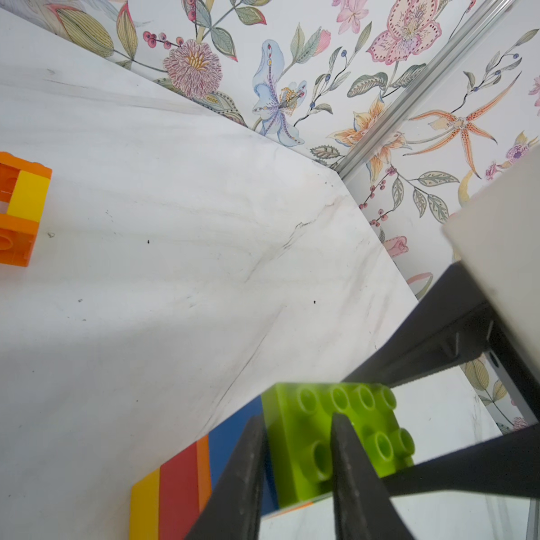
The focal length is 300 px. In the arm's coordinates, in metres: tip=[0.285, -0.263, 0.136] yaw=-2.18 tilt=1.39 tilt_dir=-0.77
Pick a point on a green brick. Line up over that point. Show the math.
Green brick: pixel (301, 407)
Going straight down, the gripper lands at: (146, 513)
Error right in the image: about -0.007 m (as if seen from straight overhead; perspective puts the point's pixel right of the landing spot)
Error up in the image: about 0.003 m
Image right, in the arm's axes = (cos(yaw), sin(yaw)) = (cos(-2.18), sin(-2.18)) = (-0.572, -0.820)
Image up, in the arm's axes = (-sin(yaw), cos(yaw)) = (0.820, -0.572)
Move = error right * image right + error up * image up = -0.007 * (-0.572, -0.820) + 0.003 * (0.820, -0.572) = (0.006, 0.004) m
Goal = tip + move = (0.285, -0.263) + (0.006, 0.004) = (0.291, -0.259) m
Length of the move = sqrt(0.006^2 + 0.004^2) = 0.007 m
Lined up before the move (within 0.02 m)? 0.007 < 0.02, so yes
